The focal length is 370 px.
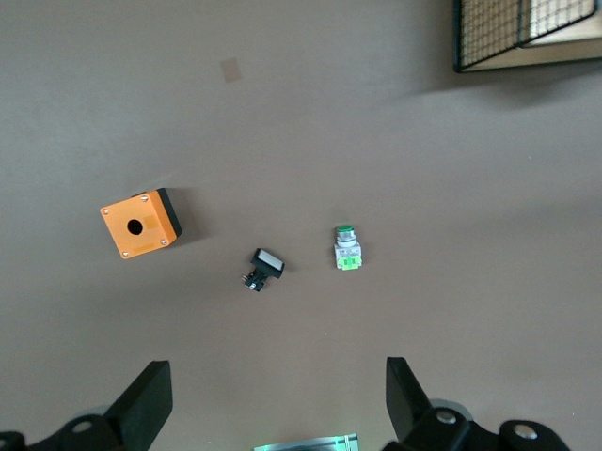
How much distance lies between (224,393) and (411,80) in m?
0.592

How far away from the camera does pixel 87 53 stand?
0.494 m

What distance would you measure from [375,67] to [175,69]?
0.279 meters

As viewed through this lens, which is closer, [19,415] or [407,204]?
[407,204]

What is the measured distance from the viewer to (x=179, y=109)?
1.692 feet

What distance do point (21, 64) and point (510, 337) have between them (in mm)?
858

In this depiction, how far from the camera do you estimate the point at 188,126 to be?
52.2 cm

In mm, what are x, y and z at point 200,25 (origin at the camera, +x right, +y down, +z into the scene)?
(-139, -276, 489)

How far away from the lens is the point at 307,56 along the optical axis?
1.645 feet

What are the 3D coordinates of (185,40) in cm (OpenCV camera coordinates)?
(-16.1, -25.8, 49.3)

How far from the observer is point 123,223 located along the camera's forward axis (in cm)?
49.2

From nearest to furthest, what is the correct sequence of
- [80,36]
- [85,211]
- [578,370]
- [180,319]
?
[80,36] < [85,211] < [180,319] < [578,370]

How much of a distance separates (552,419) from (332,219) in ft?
1.849

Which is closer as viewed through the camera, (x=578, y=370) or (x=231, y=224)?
(x=231, y=224)

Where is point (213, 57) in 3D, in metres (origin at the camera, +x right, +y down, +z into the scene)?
(-0.125, -0.237, 0.499)

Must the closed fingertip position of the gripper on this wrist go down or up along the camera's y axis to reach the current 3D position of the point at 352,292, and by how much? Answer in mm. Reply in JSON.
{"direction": "down", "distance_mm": 40}

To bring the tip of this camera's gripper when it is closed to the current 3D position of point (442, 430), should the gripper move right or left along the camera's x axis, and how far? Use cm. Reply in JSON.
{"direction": "right", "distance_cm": 4.8}

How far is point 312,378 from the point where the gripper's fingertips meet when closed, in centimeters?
51.0

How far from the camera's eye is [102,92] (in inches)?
20.00

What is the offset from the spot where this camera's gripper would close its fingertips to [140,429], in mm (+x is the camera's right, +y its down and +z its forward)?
(-45, 6, -42)

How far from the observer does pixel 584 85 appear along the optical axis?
51.9 centimetres

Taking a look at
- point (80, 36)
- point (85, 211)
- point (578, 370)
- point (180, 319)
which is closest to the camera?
point (80, 36)

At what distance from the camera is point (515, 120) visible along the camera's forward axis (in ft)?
1.737

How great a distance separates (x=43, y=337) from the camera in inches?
23.76

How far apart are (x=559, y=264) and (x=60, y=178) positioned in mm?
790

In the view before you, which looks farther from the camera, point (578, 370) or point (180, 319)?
point (578, 370)

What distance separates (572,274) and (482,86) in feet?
1.128
